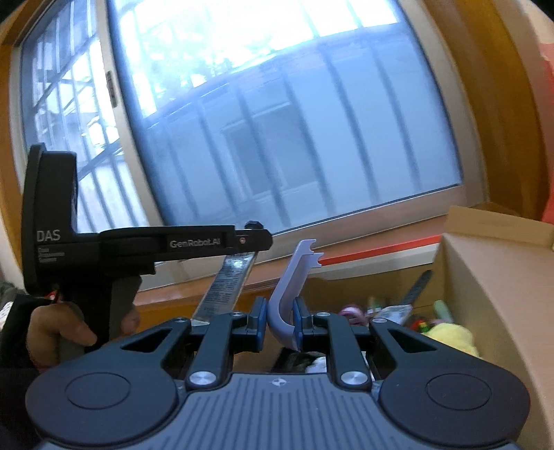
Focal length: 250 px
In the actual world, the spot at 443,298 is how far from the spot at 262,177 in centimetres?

42.3 centimeters

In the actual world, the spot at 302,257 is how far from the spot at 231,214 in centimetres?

45.5 centimeters

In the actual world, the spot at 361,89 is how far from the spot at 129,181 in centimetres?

69.6 centimeters

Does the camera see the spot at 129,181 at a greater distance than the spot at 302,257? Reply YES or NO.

YES

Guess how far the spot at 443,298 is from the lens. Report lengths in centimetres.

34.5 centimeters

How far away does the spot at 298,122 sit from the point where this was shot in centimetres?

48.6 centimeters

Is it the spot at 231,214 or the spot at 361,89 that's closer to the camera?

the spot at 361,89

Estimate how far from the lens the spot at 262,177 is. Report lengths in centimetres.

54.3 centimeters

